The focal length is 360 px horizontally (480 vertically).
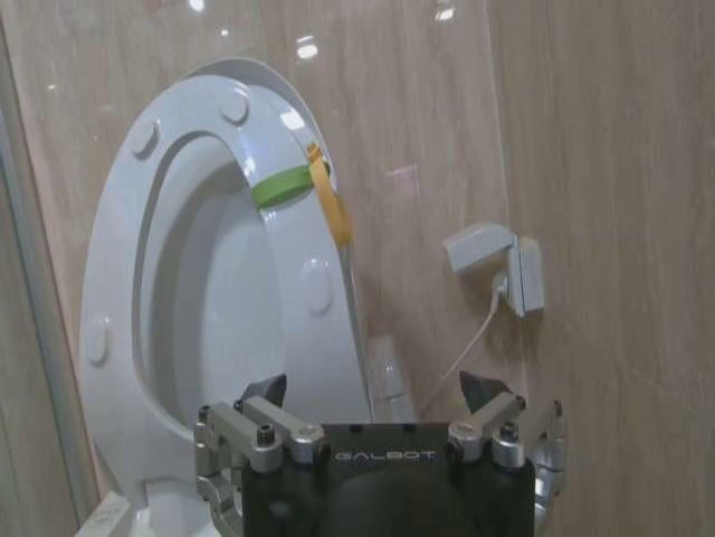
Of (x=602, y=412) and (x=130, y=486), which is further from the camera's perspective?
(x=130, y=486)

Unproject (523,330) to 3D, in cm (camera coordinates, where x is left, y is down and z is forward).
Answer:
(-28.9, 7.8, 64.3)

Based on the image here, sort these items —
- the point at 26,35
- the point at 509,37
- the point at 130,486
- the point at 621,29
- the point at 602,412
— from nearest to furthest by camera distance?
the point at 621,29, the point at 602,412, the point at 130,486, the point at 509,37, the point at 26,35

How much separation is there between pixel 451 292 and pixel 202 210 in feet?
1.466

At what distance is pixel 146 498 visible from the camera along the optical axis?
0.499m

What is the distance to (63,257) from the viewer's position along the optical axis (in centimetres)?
72.7

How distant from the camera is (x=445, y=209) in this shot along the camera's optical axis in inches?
27.15

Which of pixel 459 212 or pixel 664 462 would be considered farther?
pixel 459 212

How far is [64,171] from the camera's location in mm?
726

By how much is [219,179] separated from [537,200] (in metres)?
0.457

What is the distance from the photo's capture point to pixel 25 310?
29.22 inches

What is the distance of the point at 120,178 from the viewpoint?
45.4 centimetres

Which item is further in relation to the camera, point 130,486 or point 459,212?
point 459,212

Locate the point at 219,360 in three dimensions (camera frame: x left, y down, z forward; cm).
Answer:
(20.1, 9.4, 51.0)

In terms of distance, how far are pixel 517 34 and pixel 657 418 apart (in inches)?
16.25

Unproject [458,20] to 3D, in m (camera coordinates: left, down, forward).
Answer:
(-0.185, -0.358, 0.685)

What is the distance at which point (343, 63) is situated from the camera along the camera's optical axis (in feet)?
2.279

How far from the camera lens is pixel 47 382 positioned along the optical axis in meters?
0.782

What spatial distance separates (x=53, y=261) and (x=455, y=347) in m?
0.818

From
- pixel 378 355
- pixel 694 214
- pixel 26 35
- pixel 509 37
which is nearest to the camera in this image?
pixel 694 214

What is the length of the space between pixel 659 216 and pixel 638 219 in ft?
0.083

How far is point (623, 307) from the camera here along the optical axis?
373 mm

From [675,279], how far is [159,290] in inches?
22.25
